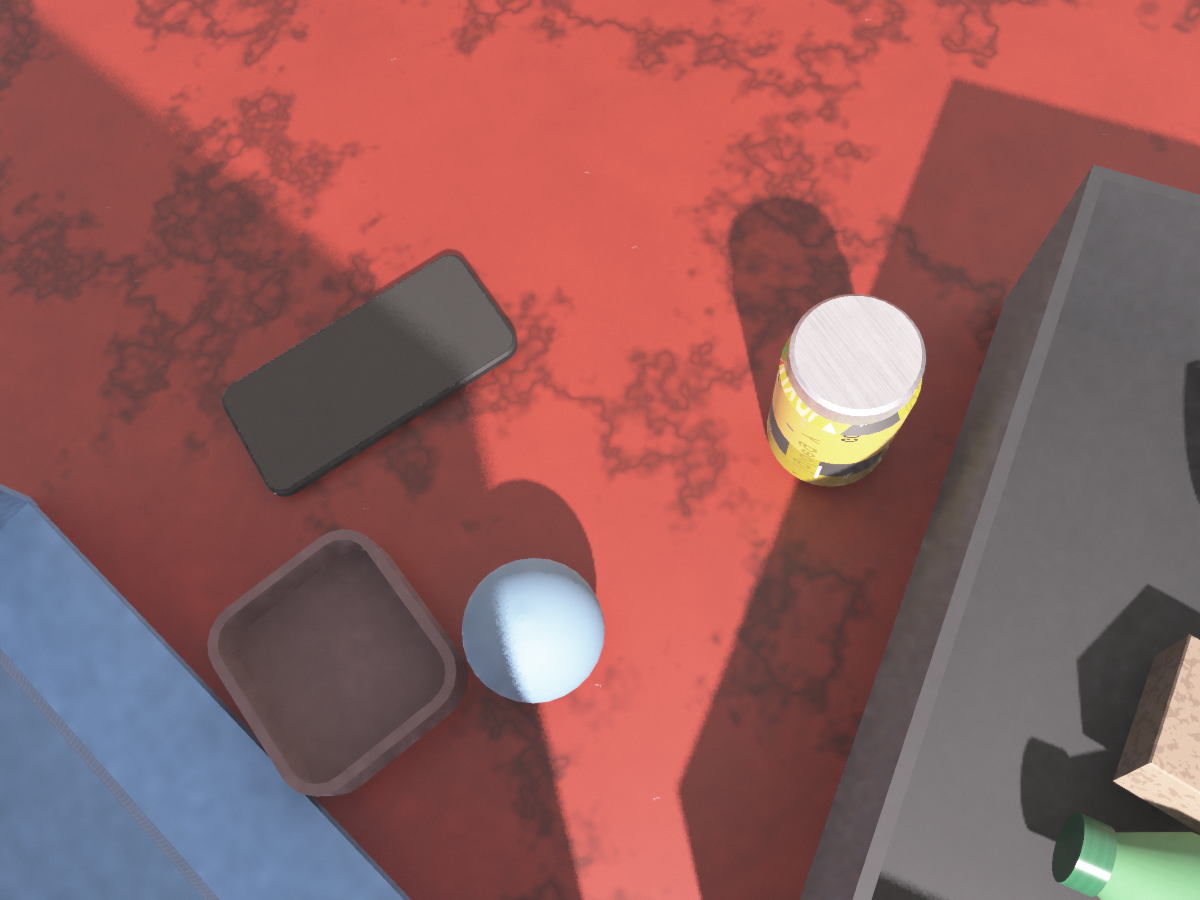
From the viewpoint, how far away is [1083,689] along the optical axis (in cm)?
44.6

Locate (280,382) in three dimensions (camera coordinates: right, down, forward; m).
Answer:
(-0.178, -0.038, 0.530)

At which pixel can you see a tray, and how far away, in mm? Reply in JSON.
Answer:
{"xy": [336, 664], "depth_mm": 481}

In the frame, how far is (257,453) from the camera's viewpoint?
1.698 ft

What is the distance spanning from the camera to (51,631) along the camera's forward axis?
1.621 feet

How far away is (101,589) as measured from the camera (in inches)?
19.65

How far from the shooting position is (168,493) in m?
0.523

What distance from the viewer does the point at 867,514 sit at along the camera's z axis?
0.485 meters

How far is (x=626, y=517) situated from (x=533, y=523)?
0.160ft

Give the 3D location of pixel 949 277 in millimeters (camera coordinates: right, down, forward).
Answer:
(192, -95, 525)

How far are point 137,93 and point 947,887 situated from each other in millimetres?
652

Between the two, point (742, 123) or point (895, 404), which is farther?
point (742, 123)

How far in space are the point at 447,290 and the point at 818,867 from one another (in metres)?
0.350

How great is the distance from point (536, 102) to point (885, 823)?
17.77 inches

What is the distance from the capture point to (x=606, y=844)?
44.5cm

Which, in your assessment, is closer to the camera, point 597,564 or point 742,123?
point 597,564

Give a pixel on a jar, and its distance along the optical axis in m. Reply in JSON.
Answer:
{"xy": [844, 388], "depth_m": 0.401}

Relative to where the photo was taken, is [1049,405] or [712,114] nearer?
[1049,405]

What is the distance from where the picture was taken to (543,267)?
549 mm
